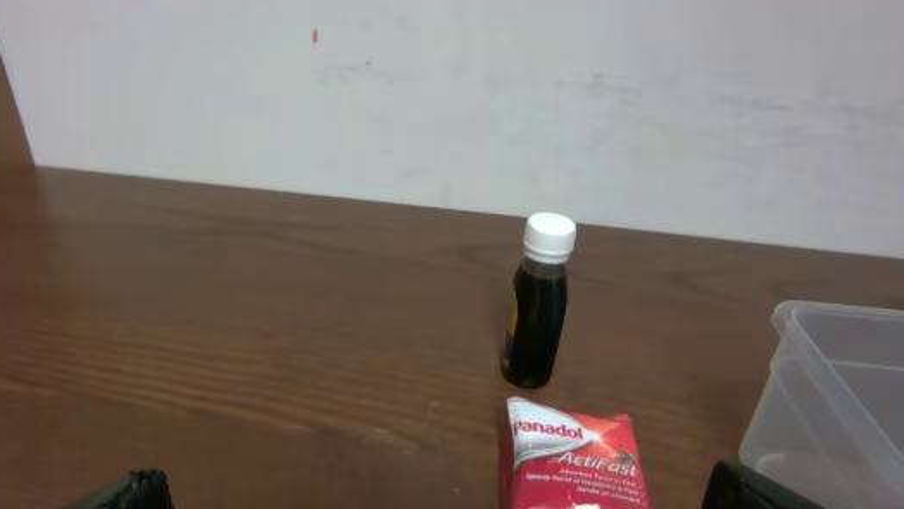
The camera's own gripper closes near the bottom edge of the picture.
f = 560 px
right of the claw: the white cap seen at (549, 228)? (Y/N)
Y
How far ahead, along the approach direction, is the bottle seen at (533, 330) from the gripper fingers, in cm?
23.2 cm
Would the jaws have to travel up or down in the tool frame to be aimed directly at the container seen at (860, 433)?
down
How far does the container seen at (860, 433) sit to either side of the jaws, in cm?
right 17.7 cm
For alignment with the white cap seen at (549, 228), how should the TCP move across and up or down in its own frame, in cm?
right 7.2 cm; down 3.5 cm
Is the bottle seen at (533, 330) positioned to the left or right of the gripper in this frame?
right
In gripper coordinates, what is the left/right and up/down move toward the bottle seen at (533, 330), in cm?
right 6.7 cm; down 9.9 cm
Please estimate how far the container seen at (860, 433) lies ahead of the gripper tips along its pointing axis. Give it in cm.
10.7 cm
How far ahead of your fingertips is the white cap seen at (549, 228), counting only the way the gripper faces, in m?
0.237 m
